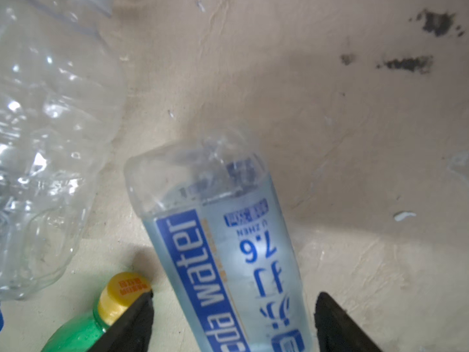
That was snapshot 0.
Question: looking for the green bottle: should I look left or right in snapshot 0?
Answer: Left

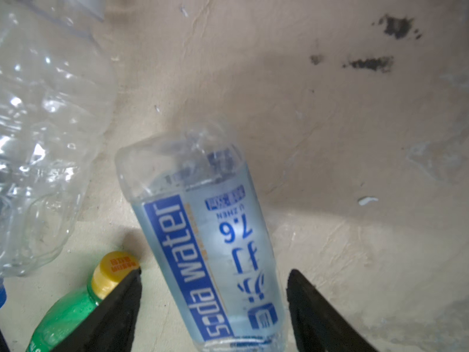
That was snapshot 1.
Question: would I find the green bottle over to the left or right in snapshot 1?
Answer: Left

